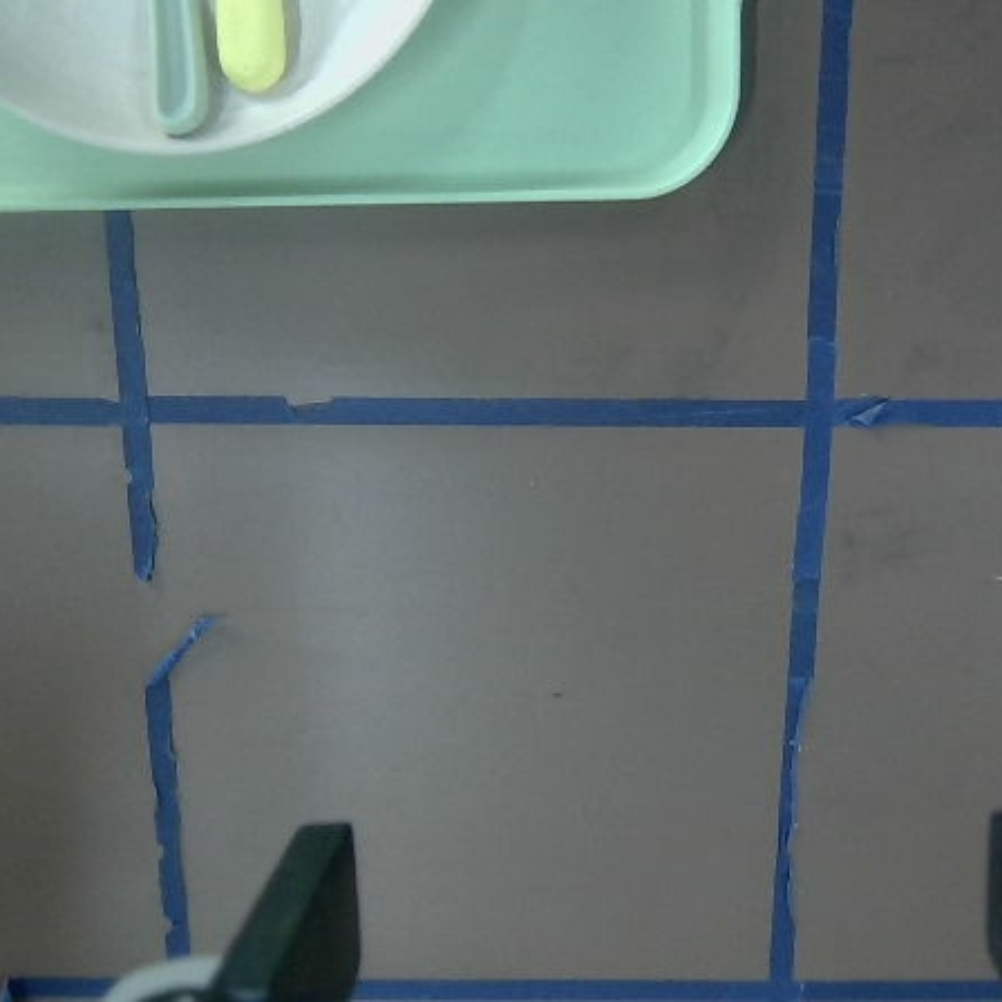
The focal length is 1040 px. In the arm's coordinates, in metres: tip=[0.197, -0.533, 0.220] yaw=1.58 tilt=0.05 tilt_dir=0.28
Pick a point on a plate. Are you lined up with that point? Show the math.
Plate: pixel (34, 12)
Going straight down, the gripper lands at: (618, 537)
Gap right in the picture ~ -0.185 m
Gap up in the picture ~ 0.182 m
Picture right, in the arm's axes = (cos(yaw), sin(yaw)) = (cos(1.58), sin(1.58)) = (-0.009, 1.000)
Picture up, in the arm's axes = (-sin(yaw), cos(yaw)) = (-1.000, -0.009)
Move = gap right * picture right + gap up * picture up = -0.185 * (-0.009, 1.000) + 0.182 * (-1.000, -0.009) = (-0.180, -0.187) m
Target = tip + move = (0.197, -0.533) + (-0.180, -0.187) = (0.017, -0.720) m
Length of the move = sqrt((-0.180)**2 + (-0.187)**2) = 0.260 m
Lined up (within 0.02 m)? 0.260 >= 0.02, so no
